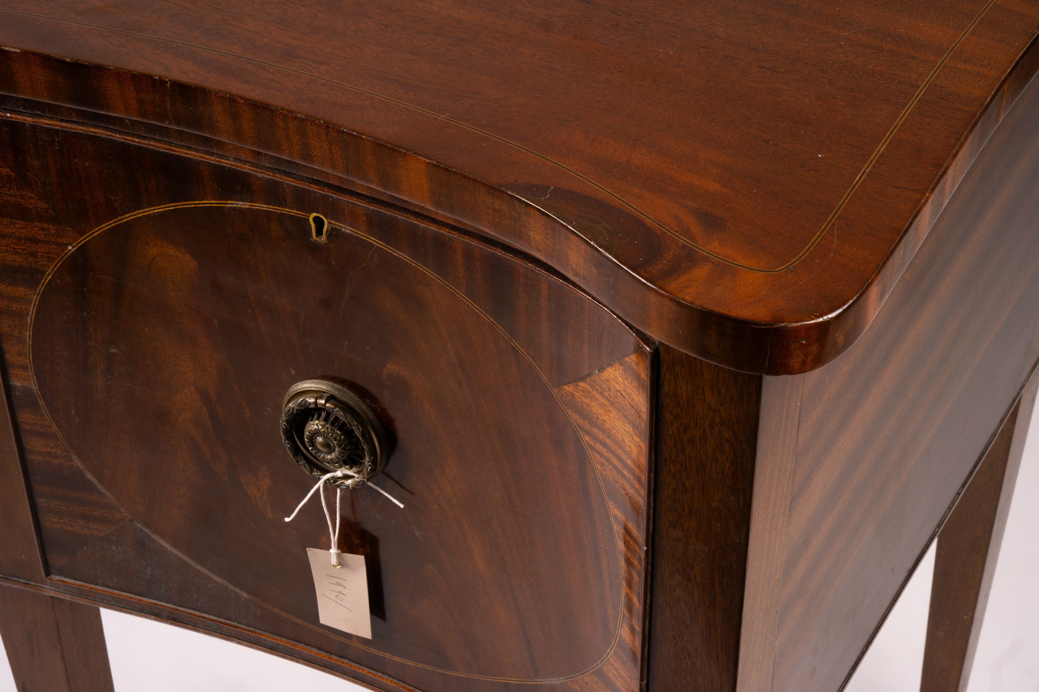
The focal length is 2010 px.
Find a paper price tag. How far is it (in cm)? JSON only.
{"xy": [342, 591], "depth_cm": 100.2}
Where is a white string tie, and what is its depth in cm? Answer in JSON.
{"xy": [338, 499], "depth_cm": 96.9}
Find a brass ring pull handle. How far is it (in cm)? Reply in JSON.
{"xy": [332, 431], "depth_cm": 93.7}
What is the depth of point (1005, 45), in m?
0.933
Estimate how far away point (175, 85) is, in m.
0.882
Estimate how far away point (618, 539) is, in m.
0.895
